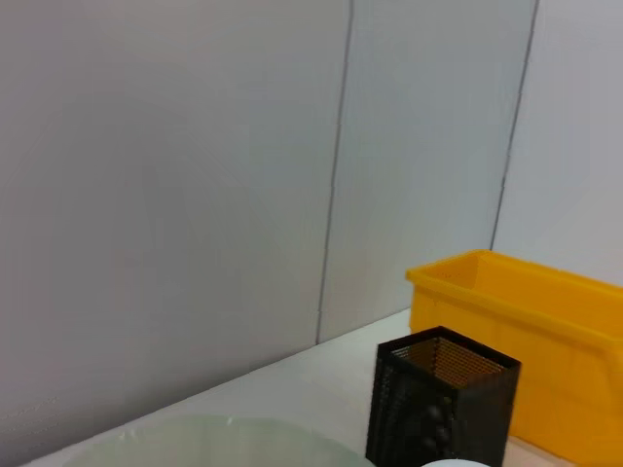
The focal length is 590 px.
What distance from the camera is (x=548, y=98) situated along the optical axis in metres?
0.86

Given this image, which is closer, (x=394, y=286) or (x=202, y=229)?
(x=202, y=229)

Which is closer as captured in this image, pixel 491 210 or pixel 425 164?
pixel 425 164

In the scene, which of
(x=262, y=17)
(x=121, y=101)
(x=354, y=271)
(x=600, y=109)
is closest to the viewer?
(x=121, y=101)

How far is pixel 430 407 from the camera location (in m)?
0.39

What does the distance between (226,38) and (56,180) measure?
0.18m

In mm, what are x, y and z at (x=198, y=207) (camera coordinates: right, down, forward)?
(-91, -25, 504)

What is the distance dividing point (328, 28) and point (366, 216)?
0.704ft

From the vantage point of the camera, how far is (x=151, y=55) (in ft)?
1.44

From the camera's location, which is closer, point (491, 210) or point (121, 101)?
point (121, 101)

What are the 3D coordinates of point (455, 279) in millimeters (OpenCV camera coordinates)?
(155, 45, 612)

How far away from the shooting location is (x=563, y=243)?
34.53 inches

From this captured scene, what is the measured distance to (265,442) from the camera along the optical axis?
1.364 ft

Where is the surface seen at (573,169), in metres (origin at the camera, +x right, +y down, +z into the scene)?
(0.383, -0.095, 0.852)

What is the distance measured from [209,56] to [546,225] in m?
0.61

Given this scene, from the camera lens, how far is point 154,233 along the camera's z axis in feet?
1.58

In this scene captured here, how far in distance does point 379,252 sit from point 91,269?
364mm

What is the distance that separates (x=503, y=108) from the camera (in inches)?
33.33

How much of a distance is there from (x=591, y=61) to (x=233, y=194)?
1.876 ft

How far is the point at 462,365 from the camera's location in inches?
17.57

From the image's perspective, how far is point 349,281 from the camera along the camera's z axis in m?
0.69

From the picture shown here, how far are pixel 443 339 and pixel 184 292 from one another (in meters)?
0.22

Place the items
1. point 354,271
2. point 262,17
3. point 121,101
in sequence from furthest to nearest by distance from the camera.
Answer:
1. point 354,271
2. point 262,17
3. point 121,101
